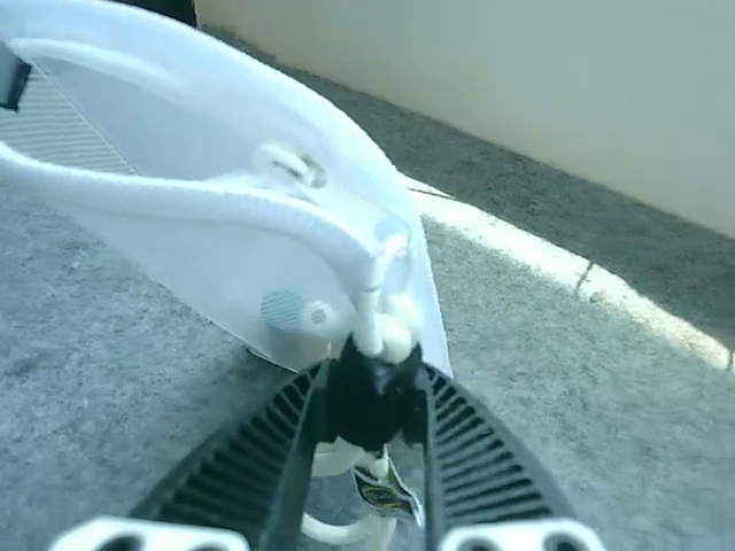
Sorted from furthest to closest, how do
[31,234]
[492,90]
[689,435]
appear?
[492,90]
[31,234]
[689,435]

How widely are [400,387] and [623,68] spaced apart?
1.195ft

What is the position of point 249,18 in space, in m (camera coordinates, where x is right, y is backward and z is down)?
(-0.158, -0.627, -0.310)

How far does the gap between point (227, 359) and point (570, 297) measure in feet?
0.725

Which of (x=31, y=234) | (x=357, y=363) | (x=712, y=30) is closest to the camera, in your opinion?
(x=357, y=363)

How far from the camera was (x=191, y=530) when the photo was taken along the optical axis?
73 mm

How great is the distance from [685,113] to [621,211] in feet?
0.271

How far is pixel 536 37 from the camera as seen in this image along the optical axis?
16.33 inches

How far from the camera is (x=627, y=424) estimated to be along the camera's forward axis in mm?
276

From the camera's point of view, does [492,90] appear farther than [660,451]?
Yes

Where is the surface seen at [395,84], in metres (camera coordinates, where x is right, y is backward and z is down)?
(0.016, -0.533, -0.197)

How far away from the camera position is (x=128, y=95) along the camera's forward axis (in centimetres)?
13.5

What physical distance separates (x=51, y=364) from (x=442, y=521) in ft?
0.946

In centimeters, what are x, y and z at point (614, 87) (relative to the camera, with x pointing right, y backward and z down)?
(17.9, -39.6, -14.4)

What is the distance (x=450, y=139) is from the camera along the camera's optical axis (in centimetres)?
49.4

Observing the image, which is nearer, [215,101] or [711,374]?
[215,101]

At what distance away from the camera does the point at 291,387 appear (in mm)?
116

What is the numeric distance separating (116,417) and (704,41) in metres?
0.426

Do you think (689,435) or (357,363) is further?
(689,435)

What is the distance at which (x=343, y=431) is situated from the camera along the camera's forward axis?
12.4 centimetres

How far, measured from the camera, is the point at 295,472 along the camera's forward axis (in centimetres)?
9.6

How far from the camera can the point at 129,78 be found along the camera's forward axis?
0.129m

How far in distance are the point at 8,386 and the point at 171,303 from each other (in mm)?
95
